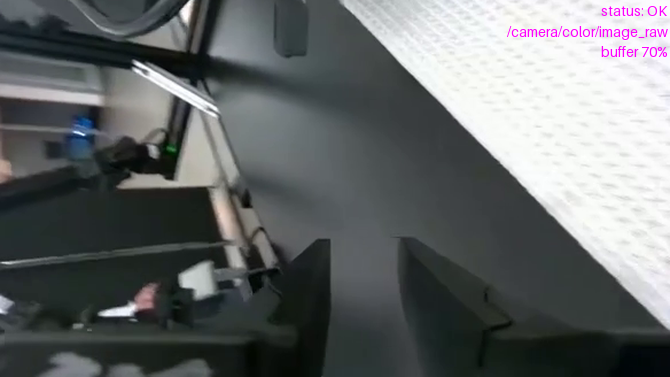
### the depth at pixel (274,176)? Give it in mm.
437

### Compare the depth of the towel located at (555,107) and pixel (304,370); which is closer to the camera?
pixel (304,370)

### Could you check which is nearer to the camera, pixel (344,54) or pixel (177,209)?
pixel (344,54)

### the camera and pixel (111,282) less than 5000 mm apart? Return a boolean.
True

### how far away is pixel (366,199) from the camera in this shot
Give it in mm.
312

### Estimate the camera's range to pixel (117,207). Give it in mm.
2515

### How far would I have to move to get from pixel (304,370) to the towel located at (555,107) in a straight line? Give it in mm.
191

